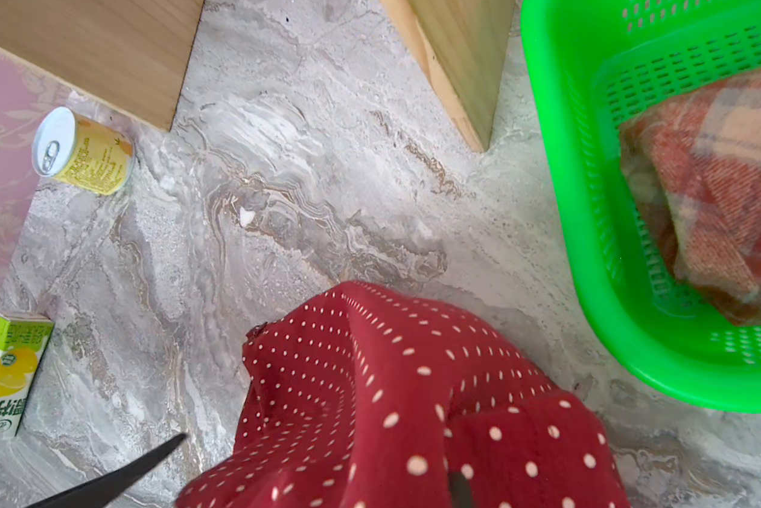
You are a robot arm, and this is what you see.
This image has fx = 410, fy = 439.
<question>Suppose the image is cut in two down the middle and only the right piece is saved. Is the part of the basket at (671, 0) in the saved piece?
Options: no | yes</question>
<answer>yes</answer>
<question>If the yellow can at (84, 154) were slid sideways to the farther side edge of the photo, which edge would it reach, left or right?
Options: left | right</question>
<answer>right</answer>
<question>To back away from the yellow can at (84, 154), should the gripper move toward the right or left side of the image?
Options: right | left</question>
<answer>right</answer>
